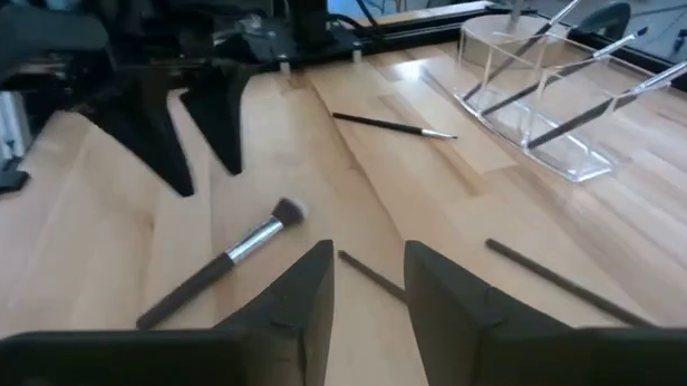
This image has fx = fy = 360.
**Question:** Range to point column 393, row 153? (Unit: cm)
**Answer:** Roughly 35.2cm from the viewpoint.

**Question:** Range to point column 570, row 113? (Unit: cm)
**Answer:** Roughly 38.9cm from the viewpoint.

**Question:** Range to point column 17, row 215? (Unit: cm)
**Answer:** Roughly 31.1cm from the viewpoint.

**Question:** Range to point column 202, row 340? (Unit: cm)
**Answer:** Roughly 3.4cm from the viewpoint.

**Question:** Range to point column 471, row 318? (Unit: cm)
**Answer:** Roughly 6.6cm from the viewpoint.

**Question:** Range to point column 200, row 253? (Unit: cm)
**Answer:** Roughly 26.8cm from the viewpoint.

